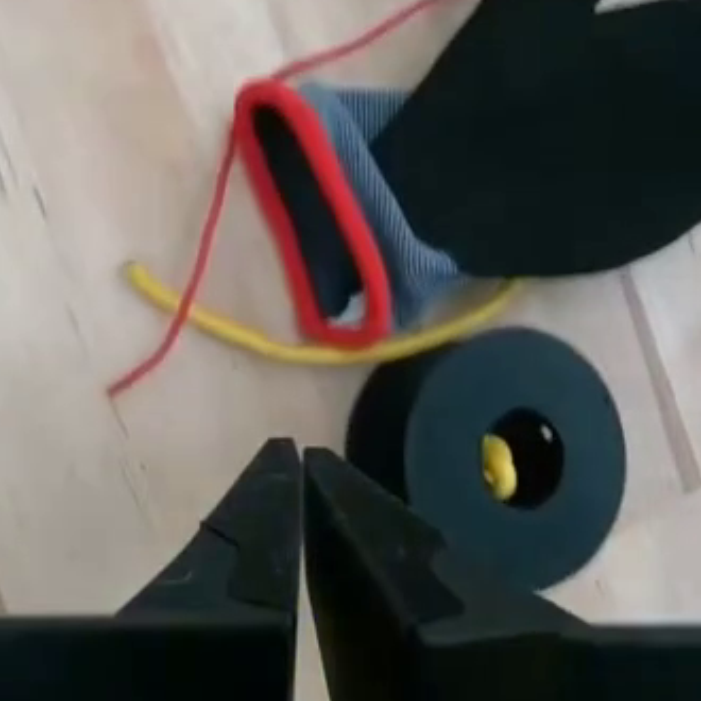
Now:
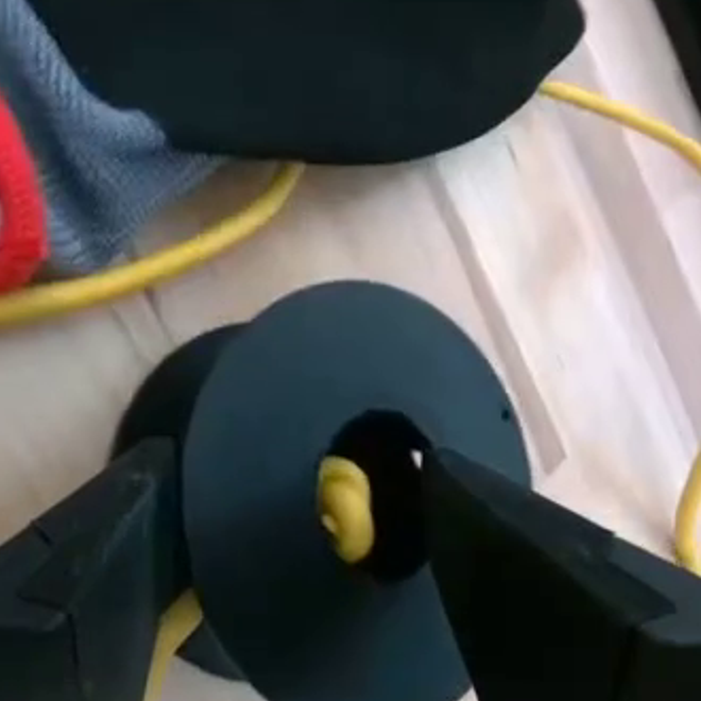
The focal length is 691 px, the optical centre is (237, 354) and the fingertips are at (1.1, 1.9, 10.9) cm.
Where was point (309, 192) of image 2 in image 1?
[533, 290]
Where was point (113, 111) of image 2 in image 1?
[430, 250]
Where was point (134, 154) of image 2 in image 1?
[438, 274]
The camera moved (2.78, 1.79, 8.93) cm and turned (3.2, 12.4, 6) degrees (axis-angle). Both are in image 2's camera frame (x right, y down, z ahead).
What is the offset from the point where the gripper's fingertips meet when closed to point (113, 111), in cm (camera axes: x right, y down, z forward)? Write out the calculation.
In image 1: (430, 250)
Lens distortion: small
With the camera's turn undone = (430, 250) rotated by (-3.2, -12.4, -6) degrees = (266, 281)
Parallax in y = 281 - 111 = 170 px
Pixels from centre = 281 - 354 = -73 px
Depth = (focal length * move down - pixels from centre * move ahead) / parallax = (691 * 1.79 - (-73) * 8.93) / 170 = (1236.89 - (-651.89)) / 170 = 1888.78 / 170 = 11.1 cm
Right of the camera = (x - centre x) * depth / focal length = (113 - 237) * 11.1 / 691 = -2.0 cm
Down from the camera = (y - centre y) * depth / focal length = (111 - 354) * 11.1 / 691 = -3.9 cm
Offset = (right, down, depth) - fingertips = (-2.0, -3.9, 11.1) - (1.1, 1.9, 10.9) = (-3.1, -5.8, 0.2) cm
Would the fingertips close on that exact spot? no
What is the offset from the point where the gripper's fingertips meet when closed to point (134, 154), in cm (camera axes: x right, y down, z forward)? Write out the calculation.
In image 1: (438, 274)
Lens distortion: small
With the camera's turn undone = (438, 274) rotated by (-3.2, -12.4, -6) degrees = (276, 303)
Parallax in y = 303 - 154 = 149 px
Pixels from centre = 303 - 354 = -51 px
Depth = (focal length * move down - pixels from centre * move ahead) / parallax = (691 * 1.79 - (-51) * 8.93) / 149 = (1236.89 - (-455.43)) / 149 = 1692.32 / 149 = 11.4 cm
Right of the camera = (x - centre x) * depth / focal length = (134 - 237) * 11.4 / 691 = -1.7 cm
Down from the camera = (y - centre y) * depth / focal length = (154 - 354) * 11.4 / 691 = -3.3 cm
Offset = (right, down, depth) - fingertips = (-1.7, -3.3, 11.4) - (1.1, 1.9, 10.9) = (-2.8, -5.2, 0.5) cm
Would the fingertips close on that exact spot? no
